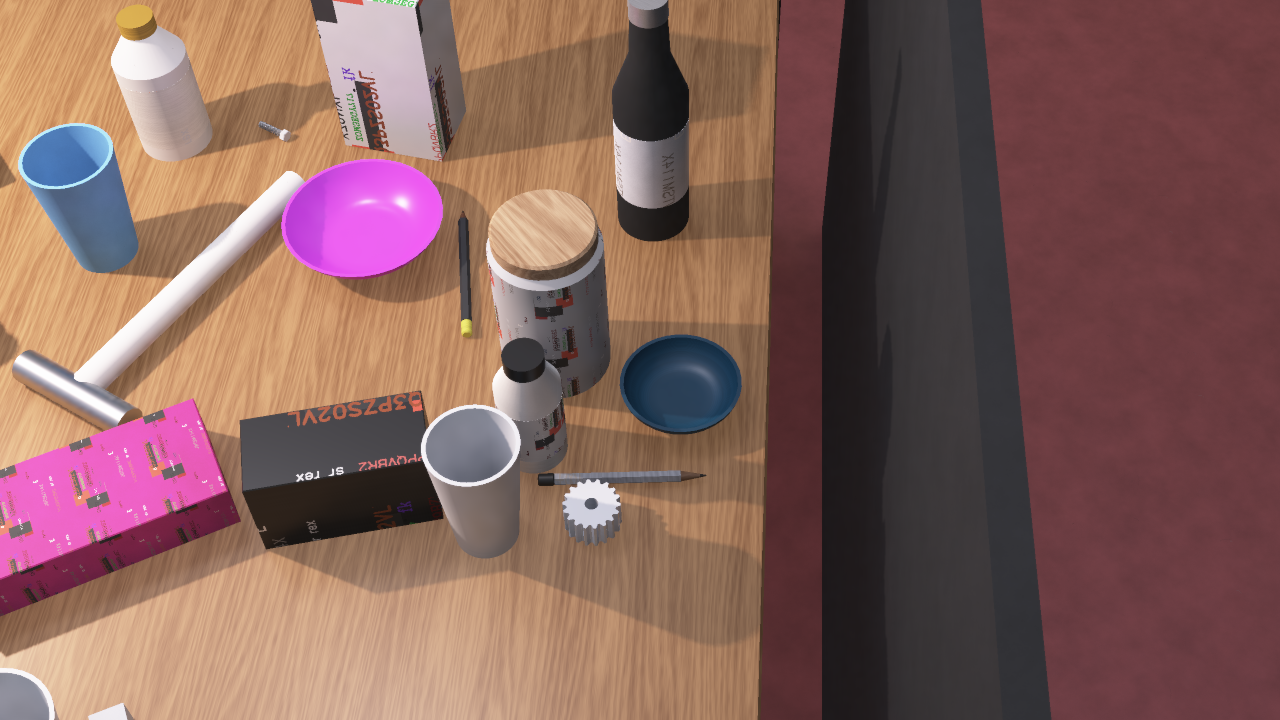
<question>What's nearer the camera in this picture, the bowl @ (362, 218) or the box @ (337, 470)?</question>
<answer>The box.</answer>
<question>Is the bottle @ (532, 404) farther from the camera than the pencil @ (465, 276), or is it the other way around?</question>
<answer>The pencil.</answer>
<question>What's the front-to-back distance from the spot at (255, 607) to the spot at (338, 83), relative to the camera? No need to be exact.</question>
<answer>0.2 m.</answer>
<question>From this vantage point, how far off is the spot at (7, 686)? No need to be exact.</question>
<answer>1.0 m.</answer>
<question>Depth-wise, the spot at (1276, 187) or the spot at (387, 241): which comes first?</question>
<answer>The spot at (387, 241).</answer>
